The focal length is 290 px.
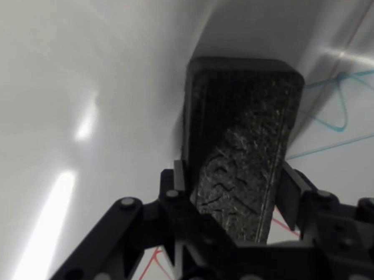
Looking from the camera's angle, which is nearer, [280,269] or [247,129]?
[280,269]

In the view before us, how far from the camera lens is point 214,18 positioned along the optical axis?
146 millimetres

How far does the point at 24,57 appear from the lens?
13.9cm

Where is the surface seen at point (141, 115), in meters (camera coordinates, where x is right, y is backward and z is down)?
(-0.026, -0.163, -0.014)

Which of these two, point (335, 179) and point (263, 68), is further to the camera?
point (335, 179)

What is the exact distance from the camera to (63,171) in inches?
6.73

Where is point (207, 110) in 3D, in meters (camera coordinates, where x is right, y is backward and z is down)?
(0.009, -0.132, -0.014)

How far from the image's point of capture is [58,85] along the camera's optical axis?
148mm

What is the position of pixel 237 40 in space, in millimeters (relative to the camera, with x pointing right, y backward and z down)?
(26, -152, -53)

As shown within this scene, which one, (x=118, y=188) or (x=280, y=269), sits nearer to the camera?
(x=280, y=269)

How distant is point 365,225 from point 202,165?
7.0 cm

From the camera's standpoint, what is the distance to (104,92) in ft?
0.505

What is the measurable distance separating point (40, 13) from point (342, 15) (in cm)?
15.1

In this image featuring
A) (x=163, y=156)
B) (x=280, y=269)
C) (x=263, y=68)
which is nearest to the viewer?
(x=280, y=269)

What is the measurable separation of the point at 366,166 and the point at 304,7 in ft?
0.384

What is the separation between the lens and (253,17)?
0.148m

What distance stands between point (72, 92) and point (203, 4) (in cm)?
8.2

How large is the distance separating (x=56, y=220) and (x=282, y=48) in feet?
0.575

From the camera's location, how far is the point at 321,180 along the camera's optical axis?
0.653ft

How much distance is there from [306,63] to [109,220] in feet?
0.436

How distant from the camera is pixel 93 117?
0.159 m

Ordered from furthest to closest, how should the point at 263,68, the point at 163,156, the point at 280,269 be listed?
the point at 163,156
the point at 263,68
the point at 280,269

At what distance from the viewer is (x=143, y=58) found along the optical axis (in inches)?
5.88
